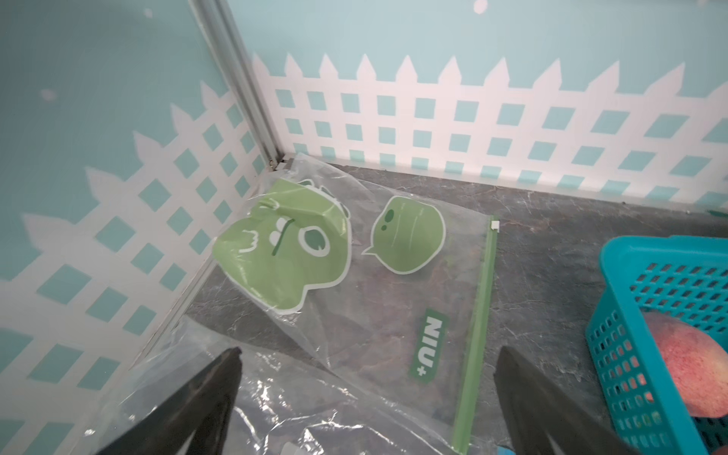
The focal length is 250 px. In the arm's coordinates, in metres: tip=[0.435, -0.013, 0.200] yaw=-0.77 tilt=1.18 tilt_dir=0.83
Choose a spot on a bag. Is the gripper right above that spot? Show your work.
Bag: at (362, 262)
Where the gripper would land: (383, 418)
Error right in the image ≈ -0.019 m
Error up in the image ≈ 0.157 m
Image right, in the arm's axes = (cos(yaw), sin(yaw)) = (cos(-0.77), sin(-0.77)) = (0.718, -0.696)
Image up, in the arm's axes = (-sin(yaw), cos(yaw)) = (0.696, 0.718)
Move = error right × image right + error up × image up = -0.019 × (0.718, -0.696) + 0.157 × (0.696, 0.718) = (0.096, 0.126) m
New position = tip + move = (0.435, -0.013) + (0.096, 0.126) = (0.531, 0.113) m
Distance to move = √(0.096² + 0.126²) = 0.158 m
Lined up (within 0.02 m)? 0.158 ≥ 0.02, so no
